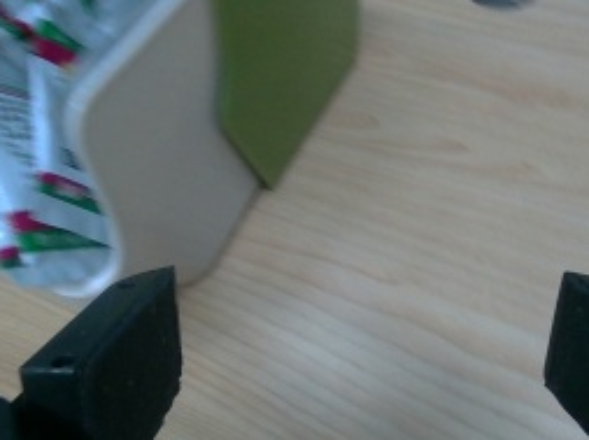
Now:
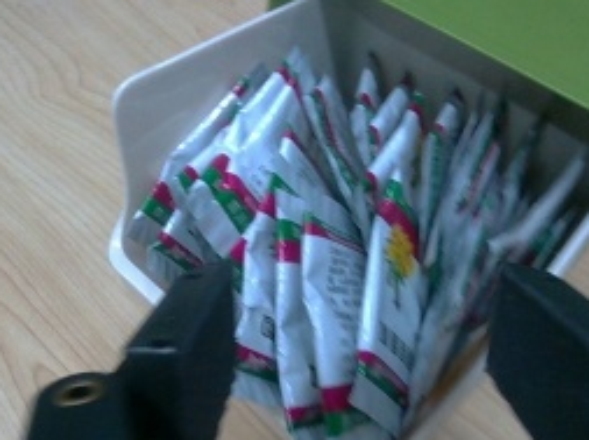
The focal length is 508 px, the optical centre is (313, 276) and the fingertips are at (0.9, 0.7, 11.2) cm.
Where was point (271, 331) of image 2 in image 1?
out of view
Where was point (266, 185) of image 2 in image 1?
out of view
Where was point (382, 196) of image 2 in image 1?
[40, 38]
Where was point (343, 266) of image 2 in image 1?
[17, 113]
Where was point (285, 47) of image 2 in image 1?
out of view
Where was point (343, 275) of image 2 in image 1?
[20, 122]
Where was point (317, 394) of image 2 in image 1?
[9, 226]
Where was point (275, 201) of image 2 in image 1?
out of view
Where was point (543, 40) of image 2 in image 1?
out of view
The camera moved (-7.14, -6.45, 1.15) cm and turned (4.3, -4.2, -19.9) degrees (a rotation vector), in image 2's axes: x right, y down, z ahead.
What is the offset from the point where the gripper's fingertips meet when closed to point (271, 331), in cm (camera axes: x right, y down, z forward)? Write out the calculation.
Match in image 1: out of view, so can't triangulate
Depth ≈ 15.4 cm
Right of the camera = (x − centre x) × depth ÷ focal length = (271 − 313) × 15.4 ÷ 508 = -1.3 cm
Down from the camera = (y − centre y) × depth ÷ focal length = (331 − 276) × 15.4 ÷ 508 = 1.7 cm
Offset = (right, down, depth) − fingertips = (-1.3, 1.7, 15.4) − (0.9, 0.7, 11.2) = (-2.2, 1.0, 4.2) cm
Between the fingers? no
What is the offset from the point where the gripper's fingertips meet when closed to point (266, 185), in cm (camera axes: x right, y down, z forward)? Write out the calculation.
Match in image 1: out of view, so can't triangulate
Depth ≈ 16.7 cm
Right of the camera = (x − centre x) × depth ÷ focal length = (266 − 313) × 16.7 ÷ 508 = -1.5 cm
Down from the camera = (y − centre y) × depth ÷ focal length = (185 − 276) × 16.7 ÷ 508 = -3.0 cm
Offset = (right, down, depth) − fingertips = (-1.5, -3.0, 16.7) − (0.9, 0.7, 11.2) = (-2.4, -3.7, 5.5) cm
Between the fingers? no
